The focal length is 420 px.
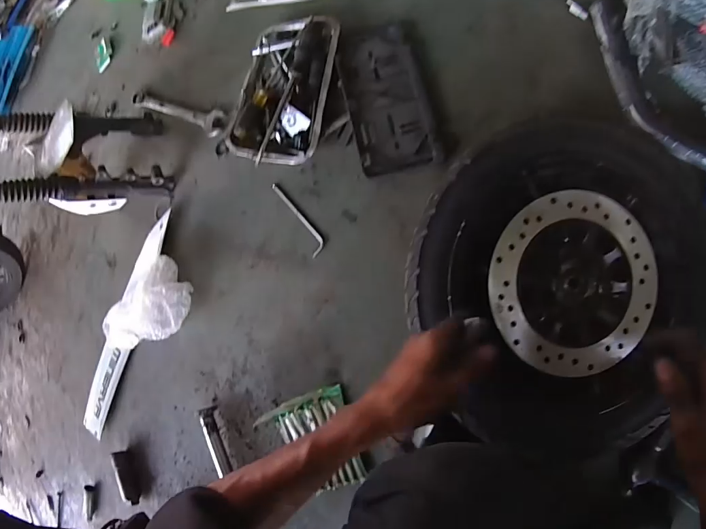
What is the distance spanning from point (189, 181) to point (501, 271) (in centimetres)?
68.5

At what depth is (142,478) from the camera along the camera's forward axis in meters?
0.842

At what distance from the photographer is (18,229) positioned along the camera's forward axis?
1.311 m

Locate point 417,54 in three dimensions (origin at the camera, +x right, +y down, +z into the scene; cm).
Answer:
(12.3, -36.0, 65.5)

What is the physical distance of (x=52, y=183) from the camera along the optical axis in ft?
2.214

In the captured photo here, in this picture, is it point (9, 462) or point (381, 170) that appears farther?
point (9, 462)

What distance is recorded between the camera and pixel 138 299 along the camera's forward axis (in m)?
0.757

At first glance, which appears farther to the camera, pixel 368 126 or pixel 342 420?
pixel 368 126

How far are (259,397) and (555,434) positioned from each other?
51.7 centimetres

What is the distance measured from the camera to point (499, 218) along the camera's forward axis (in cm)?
51.7

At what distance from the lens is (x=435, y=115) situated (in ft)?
2.075

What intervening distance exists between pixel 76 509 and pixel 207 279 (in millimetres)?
1005

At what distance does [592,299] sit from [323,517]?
1.267ft

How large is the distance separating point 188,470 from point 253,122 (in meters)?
0.750

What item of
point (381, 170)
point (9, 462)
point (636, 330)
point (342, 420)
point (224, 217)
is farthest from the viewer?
point (9, 462)

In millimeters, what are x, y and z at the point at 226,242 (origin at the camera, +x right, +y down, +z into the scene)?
(-252, -44, 805)

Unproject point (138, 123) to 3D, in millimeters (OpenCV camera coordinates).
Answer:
(-509, -347, 872)

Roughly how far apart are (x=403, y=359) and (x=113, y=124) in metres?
0.911

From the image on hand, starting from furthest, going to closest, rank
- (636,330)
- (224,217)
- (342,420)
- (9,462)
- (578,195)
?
(9,462) → (224,217) → (578,195) → (636,330) → (342,420)

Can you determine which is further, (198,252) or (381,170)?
(198,252)

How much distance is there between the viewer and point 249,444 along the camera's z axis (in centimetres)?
73.4

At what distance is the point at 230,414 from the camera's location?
758mm

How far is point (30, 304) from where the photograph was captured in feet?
3.909
